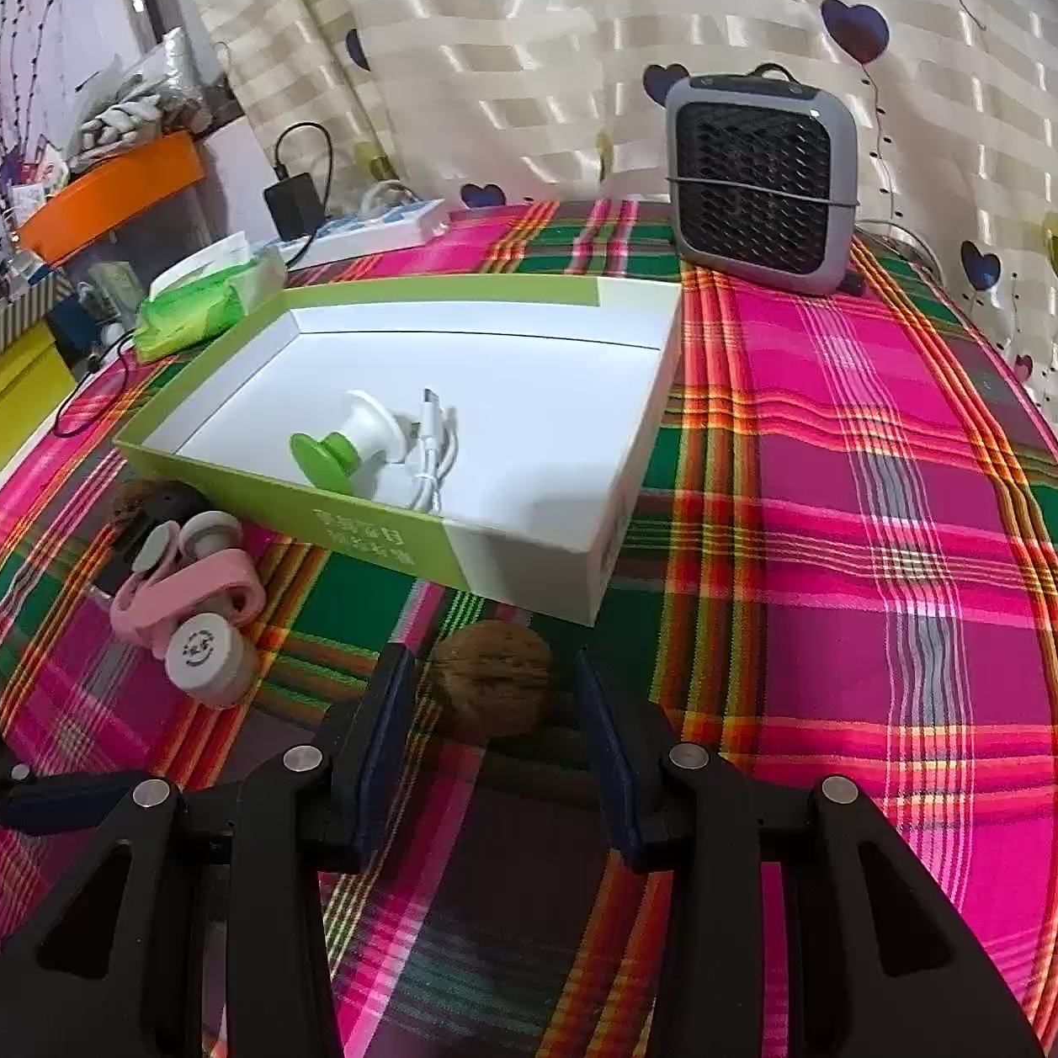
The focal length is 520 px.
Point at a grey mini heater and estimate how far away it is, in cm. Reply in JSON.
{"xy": [761, 183], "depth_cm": 21.3}
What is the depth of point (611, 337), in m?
0.225
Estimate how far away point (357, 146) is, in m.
0.417
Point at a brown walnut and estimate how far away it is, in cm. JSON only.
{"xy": [492, 683], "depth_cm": 11.3}
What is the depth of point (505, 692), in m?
0.112
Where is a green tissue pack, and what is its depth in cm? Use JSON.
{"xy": [207, 300], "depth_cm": 35.2}
